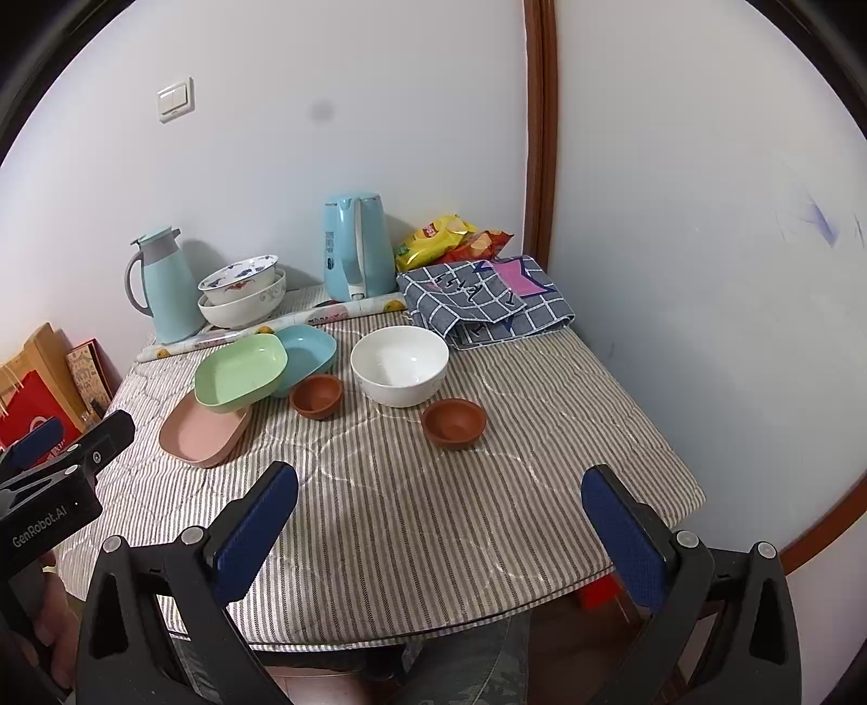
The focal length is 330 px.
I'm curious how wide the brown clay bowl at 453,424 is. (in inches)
2.8 in
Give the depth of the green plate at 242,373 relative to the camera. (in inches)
16.7 in
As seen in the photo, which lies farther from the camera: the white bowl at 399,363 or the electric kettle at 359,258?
the electric kettle
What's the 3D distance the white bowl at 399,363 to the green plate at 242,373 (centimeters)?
23.2 cm
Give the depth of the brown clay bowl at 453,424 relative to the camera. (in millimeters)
384 mm
